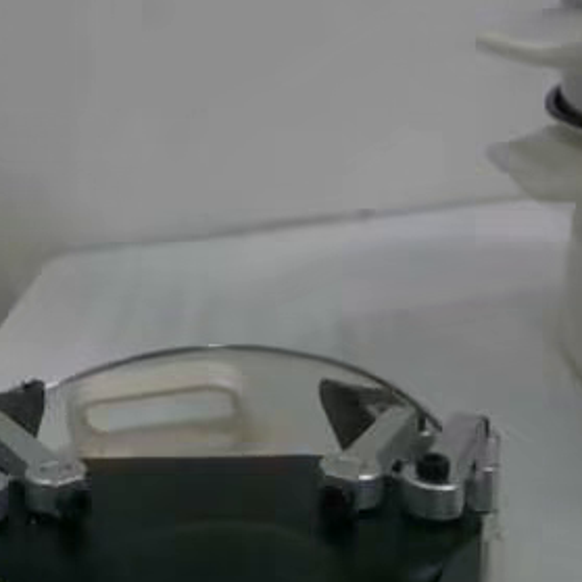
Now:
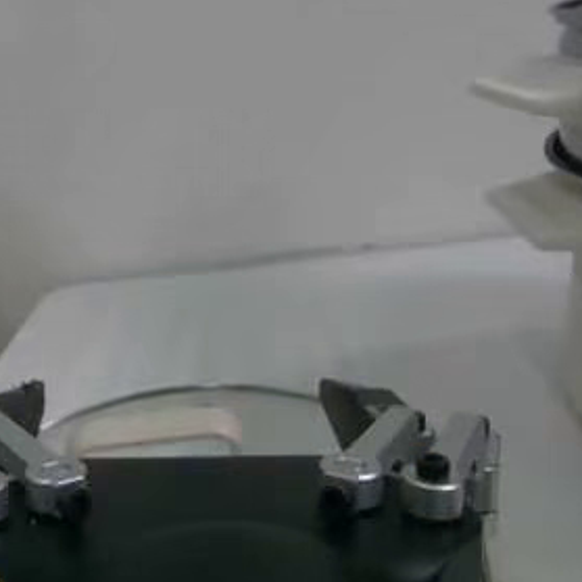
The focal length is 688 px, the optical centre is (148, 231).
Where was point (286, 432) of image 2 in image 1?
[287, 390]
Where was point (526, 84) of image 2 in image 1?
[528, 35]
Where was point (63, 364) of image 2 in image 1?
[63, 334]
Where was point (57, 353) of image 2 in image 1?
[57, 324]
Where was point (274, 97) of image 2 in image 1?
[275, 62]
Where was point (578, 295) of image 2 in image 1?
[577, 247]
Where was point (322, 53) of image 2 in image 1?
[323, 16]
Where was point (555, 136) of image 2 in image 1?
[557, 90]
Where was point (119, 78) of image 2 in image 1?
[119, 44]
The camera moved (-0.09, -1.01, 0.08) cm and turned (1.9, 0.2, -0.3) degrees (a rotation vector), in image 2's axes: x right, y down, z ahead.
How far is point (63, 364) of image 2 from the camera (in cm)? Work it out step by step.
Match in image 1: (63, 334)
Lens distortion: small
Corrected for the turn = (63, 334) rotated by (-1.9, -0.2, 0.3) degrees = (59, 357)
Disparity in y = 357 - 364 = -7 px, too small to triangulate
Depth ≈ 53.3 cm
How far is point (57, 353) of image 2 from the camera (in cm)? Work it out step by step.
Match in image 1: (57, 324)
Lens distortion: small
Corrected for the turn = (57, 324) rotated by (-1.9, -0.2, 0.3) degrees = (54, 347)
Disparity in y = 347 - 353 = -6 px, too small to triangulate
Depth ≈ 55.2 cm
